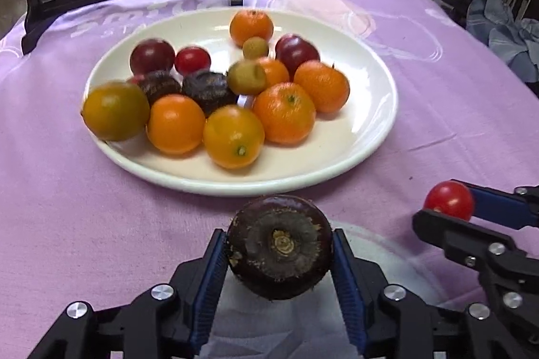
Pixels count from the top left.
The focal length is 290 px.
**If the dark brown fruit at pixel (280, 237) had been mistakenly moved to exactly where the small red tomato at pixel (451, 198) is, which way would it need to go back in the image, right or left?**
left

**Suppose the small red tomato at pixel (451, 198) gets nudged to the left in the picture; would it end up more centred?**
yes

